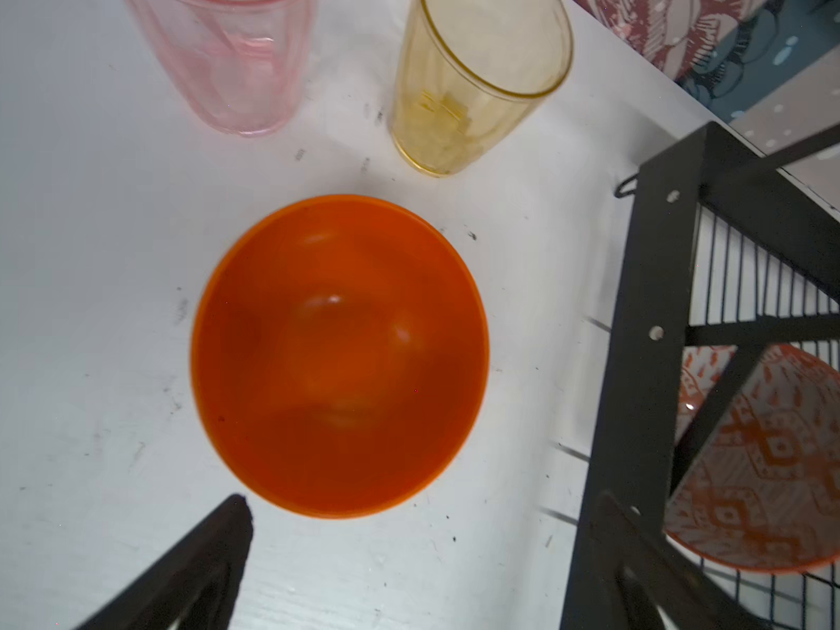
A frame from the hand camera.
Is the dish rack at pixel (745, 270) past the 24 centimetres mark from the gripper's fingertips when measured in a straight line? yes
Tell me, which is farther from the gripper's fingertips: the orange bowl at pixel (339, 344) or the patterned bowl at pixel (780, 502)? the patterned bowl
